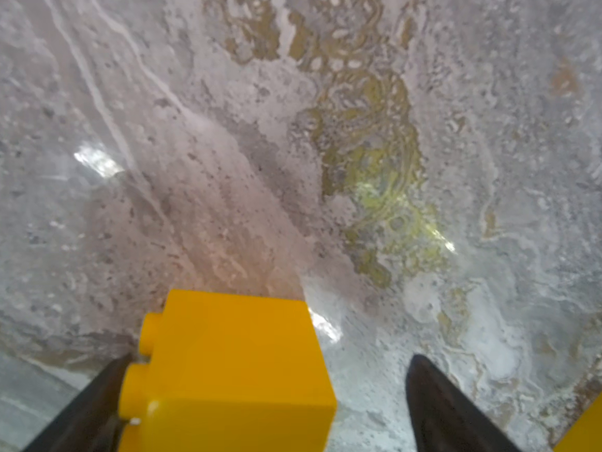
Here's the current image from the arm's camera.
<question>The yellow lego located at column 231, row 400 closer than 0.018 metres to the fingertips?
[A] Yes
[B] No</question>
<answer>[B] No</answer>
